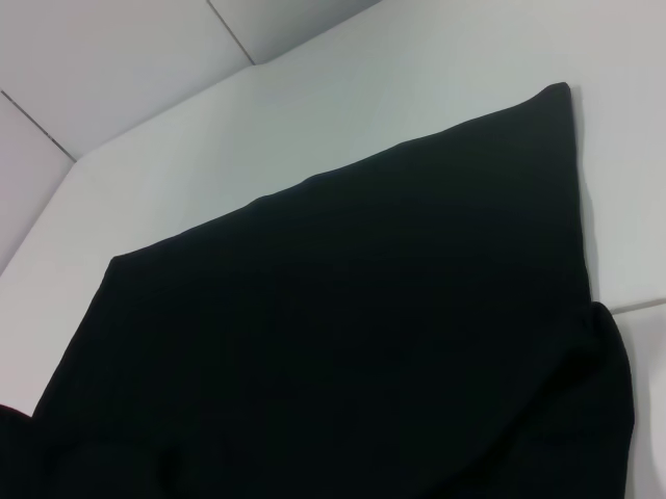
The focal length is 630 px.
(1) Looking at this photo, what's the depth of point x=501, y=312? Answer in centimeters.
Solution: approx. 37.7cm
(2) Can you tell how far point x=218, y=388 is from the camera? Answer in centimeters.
Solution: approx. 47.8cm
(3) From where this photo was taken, how far away is point x=461, y=348? Answer in centimeters.
Solution: approx. 37.4cm
